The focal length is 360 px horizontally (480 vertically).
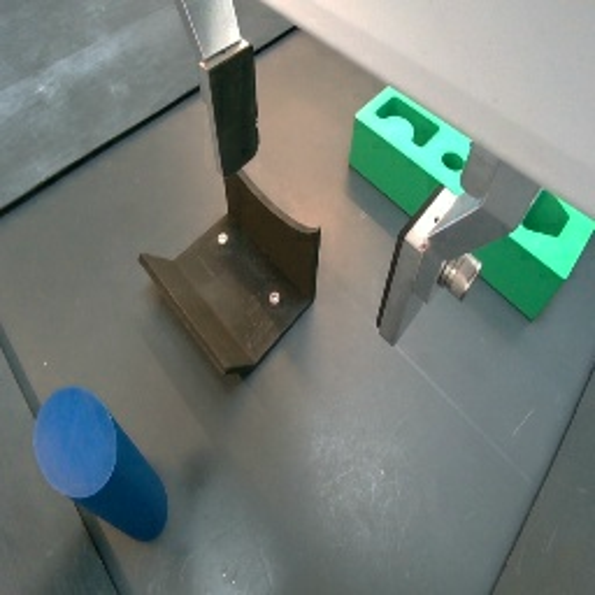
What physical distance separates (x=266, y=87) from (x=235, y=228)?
0.206 metres

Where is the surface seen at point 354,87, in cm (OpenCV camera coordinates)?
(8.8, -21.9, 50.0)

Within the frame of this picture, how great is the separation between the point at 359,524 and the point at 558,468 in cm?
15.3

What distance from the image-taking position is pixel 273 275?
350 mm

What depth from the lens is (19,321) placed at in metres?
0.333

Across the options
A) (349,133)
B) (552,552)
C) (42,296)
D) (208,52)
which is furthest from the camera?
(349,133)

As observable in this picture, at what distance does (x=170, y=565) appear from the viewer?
250 mm

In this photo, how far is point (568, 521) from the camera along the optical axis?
0.241m

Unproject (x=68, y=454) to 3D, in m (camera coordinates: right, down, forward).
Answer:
(-0.114, 0.060, 0.184)

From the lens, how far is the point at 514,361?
319 mm

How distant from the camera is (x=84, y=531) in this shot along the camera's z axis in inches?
9.72

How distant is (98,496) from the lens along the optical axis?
0.587 ft

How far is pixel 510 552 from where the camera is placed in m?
0.255

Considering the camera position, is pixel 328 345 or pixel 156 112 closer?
pixel 328 345

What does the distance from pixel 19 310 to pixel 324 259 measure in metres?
0.294

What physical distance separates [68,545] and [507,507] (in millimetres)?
309

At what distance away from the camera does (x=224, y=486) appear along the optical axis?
0.273 m

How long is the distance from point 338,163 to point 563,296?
254mm

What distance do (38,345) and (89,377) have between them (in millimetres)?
58

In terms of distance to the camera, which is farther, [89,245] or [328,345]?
[89,245]

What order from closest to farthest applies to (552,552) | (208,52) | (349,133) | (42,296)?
1. (208,52)
2. (552,552)
3. (42,296)
4. (349,133)

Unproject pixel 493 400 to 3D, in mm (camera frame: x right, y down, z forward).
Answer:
(171, 66, 304)

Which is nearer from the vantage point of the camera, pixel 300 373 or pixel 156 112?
pixel 300 373
